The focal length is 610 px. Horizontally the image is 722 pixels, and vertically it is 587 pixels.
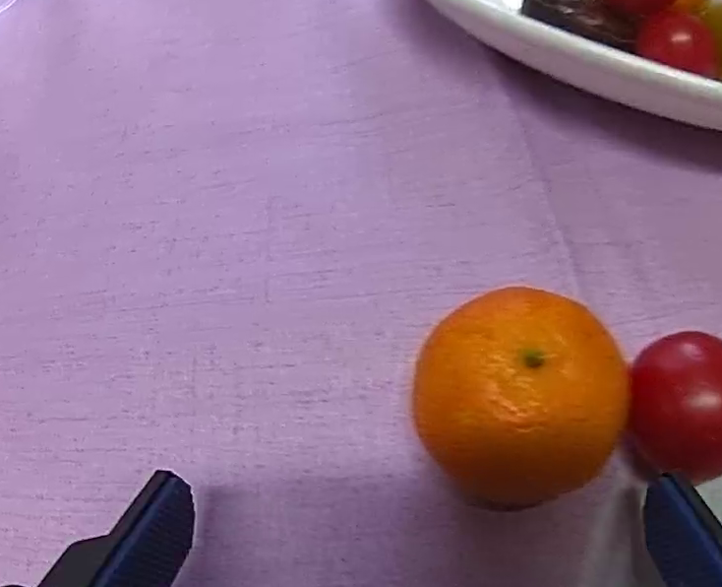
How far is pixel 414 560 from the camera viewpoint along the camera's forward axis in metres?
0.12

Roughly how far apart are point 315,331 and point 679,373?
8.5cm

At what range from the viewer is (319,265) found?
0.16 meters

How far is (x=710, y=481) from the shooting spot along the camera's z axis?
0.381ft

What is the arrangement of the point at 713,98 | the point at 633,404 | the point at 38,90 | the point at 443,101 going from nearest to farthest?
the point at 633,404
the point at 713,98
the point at 443,101
the point at 38,90

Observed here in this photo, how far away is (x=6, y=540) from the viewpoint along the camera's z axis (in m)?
0.12

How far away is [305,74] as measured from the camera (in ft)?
0.68

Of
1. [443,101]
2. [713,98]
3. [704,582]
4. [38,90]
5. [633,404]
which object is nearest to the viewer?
[704,582]

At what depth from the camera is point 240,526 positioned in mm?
123

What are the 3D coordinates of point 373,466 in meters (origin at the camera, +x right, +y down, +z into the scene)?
(0.002, 0.037, 0.128)

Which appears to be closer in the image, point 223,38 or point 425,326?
point 425,326

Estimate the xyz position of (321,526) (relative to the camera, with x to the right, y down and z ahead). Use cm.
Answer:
(-0.9, 4.9, 12.2)

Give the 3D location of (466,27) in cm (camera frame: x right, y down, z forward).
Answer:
(3.3, -8.8, 18.3)

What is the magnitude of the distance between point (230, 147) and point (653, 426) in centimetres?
14.8

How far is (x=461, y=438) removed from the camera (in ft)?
0.34

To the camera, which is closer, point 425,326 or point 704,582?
point 704,582

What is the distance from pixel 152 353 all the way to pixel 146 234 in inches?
1.61

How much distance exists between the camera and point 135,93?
0.21 metres

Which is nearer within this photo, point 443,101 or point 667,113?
point 667,113

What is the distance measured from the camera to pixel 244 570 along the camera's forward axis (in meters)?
0.12

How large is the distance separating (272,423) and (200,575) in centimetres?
3.9

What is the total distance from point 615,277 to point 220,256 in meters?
0.11
